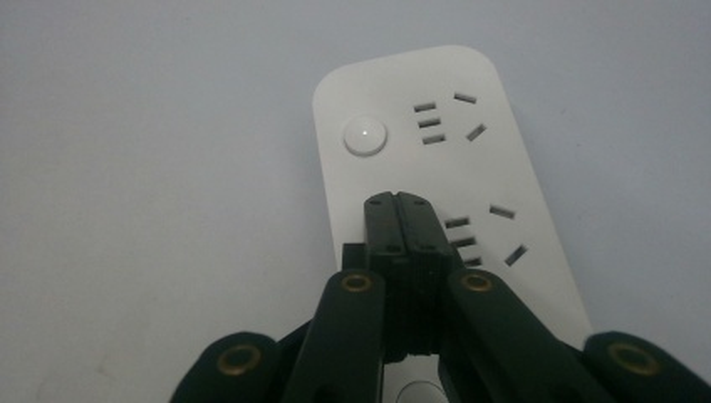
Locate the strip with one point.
(435, 168)
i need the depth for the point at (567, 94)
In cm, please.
15.4 cm
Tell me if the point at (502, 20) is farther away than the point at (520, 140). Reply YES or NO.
YES
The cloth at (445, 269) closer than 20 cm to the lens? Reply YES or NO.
I don't see the cloth anywhere in the frame.
